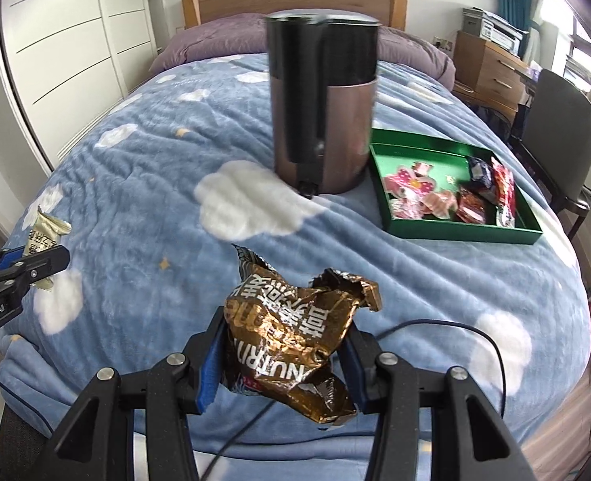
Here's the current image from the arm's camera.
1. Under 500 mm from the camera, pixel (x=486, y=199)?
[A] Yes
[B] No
A
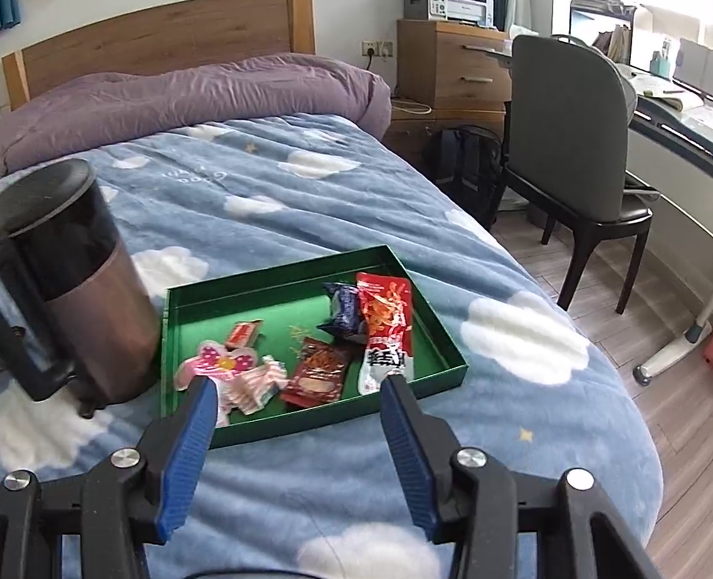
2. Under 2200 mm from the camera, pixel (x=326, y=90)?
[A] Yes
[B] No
A
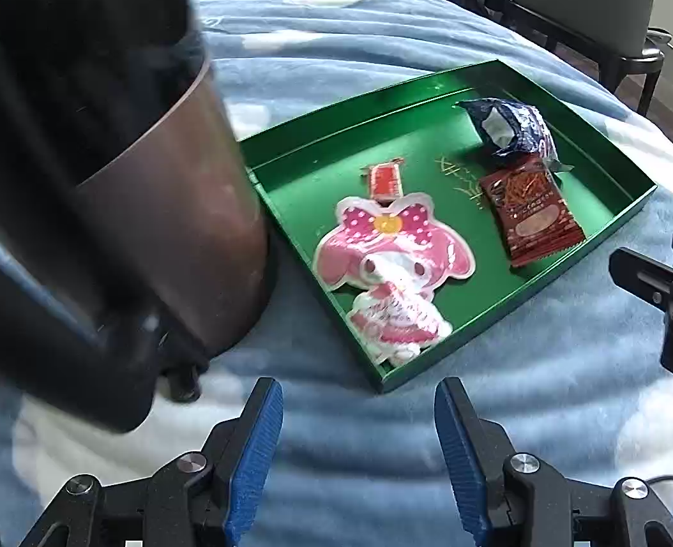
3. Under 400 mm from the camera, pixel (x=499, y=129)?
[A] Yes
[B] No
A
